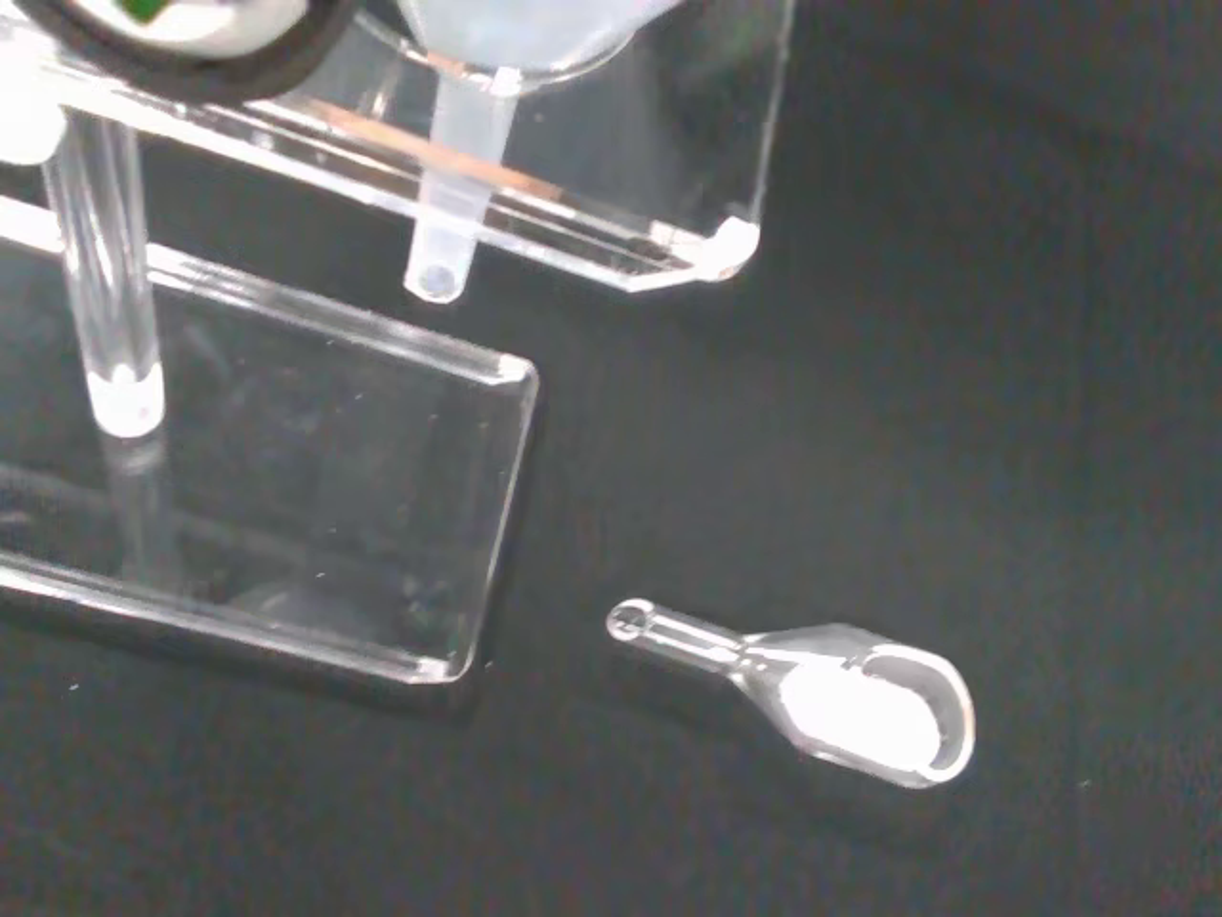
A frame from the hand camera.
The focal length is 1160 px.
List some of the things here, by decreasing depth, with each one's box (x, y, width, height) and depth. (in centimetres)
- clear glass tube: [607, 600, 369, 189]; 32.9 cm
- clear glass tube: [44, 115, 120, 322]; 20.9 cm
- black round ring: [15, 0, 344, 103]; 12.5 cm

